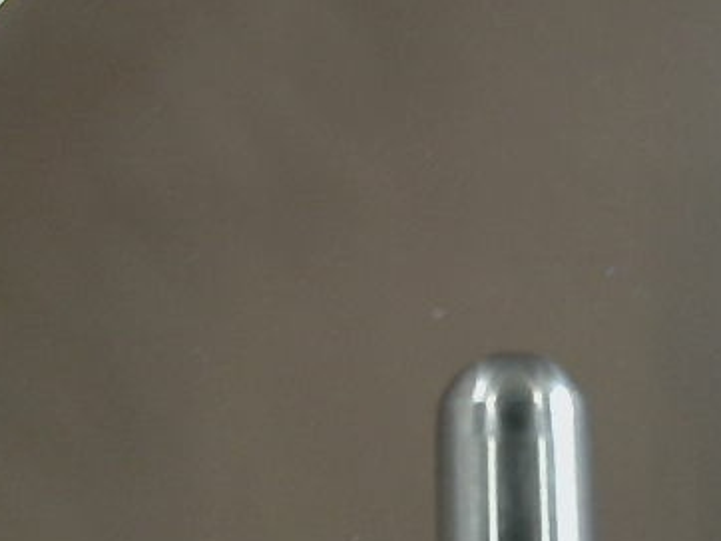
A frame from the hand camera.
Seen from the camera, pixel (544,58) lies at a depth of 11.0 in.
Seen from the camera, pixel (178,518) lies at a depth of 10.1 in.
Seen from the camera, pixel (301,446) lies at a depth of 10.1 in.
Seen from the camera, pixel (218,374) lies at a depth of 10.4 in.
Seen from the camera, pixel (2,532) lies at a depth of 10.2 in.
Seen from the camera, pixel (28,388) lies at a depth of 10.5 in.
